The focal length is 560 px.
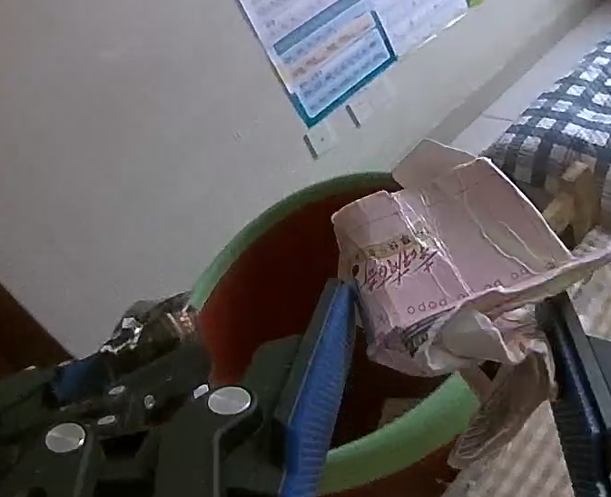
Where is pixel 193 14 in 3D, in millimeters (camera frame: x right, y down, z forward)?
(-315, -590, 1356)

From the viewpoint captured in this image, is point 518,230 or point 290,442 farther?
point 518,230

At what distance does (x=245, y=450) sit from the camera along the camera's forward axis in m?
0.079

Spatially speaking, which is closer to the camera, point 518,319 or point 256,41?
point 518,319

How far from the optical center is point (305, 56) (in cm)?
155.3

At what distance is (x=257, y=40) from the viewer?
4.815 ft

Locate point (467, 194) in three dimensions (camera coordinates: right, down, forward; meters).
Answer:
(0.038, -0.012, 0.127)

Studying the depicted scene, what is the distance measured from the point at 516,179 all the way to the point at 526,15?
1.337m

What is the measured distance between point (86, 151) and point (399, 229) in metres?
1.369

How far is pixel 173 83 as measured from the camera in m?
1.396

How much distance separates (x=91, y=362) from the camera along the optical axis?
0.251m

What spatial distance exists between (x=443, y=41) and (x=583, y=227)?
3.892 ft

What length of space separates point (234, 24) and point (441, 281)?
1.454 meters

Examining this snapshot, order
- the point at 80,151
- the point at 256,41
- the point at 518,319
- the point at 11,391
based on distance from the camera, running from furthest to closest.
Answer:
the point at 256,41, the point at 80,151, the point at 11,391, the point at 518,319

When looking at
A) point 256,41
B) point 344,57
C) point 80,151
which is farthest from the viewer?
point 344,57

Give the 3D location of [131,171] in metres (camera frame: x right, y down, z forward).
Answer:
(-0.465, -0.185, 1.419)

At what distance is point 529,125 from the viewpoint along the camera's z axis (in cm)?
95.3

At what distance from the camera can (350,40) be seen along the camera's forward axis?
160.5 centimetres

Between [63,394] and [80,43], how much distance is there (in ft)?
4.026

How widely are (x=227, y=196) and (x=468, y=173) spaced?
1.482m

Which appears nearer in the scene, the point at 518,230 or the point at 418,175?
the point at 518,230

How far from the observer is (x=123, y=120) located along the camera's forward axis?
1367 millimetres

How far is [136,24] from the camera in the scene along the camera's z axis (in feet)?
4.249
